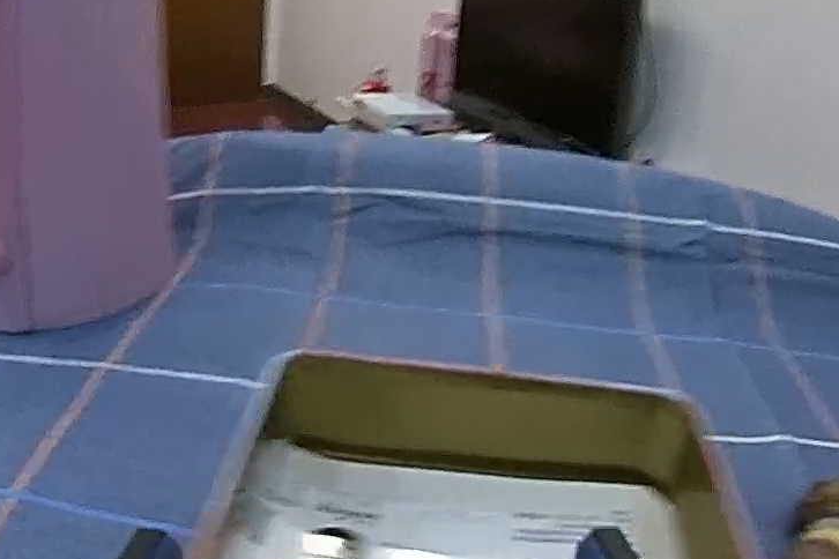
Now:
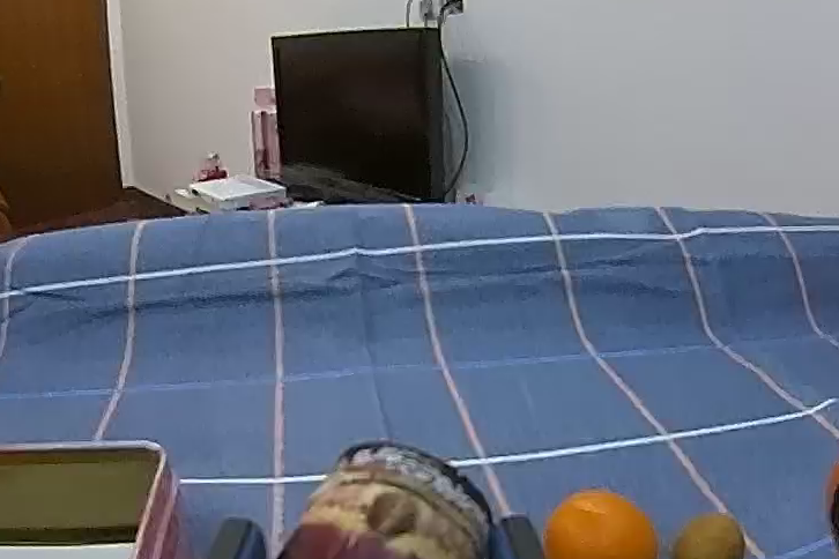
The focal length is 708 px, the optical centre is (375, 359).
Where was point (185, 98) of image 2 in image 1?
[346, 8]
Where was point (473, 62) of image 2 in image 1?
[669, 29]
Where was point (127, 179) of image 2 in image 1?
[269, 76]
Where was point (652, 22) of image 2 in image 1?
out of view
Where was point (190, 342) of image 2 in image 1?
[552, 279]
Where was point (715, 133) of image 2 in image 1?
out of view
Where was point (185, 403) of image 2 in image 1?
[571, 342]
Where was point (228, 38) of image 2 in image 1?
out of view
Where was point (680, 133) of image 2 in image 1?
out of view
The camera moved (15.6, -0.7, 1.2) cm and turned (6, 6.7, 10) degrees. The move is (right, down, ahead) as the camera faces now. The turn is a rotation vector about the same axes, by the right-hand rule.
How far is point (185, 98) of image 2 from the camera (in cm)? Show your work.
Same point in image 1: (346, 8)
Lens distortion: too large to triangulate
Depth by eye ≈ 321.2 cm
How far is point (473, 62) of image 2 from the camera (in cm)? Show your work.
Same point in image 1: (669, 29)
Lens distortion: too large to triangulate
Depth by eye ≈ 160.9 cm
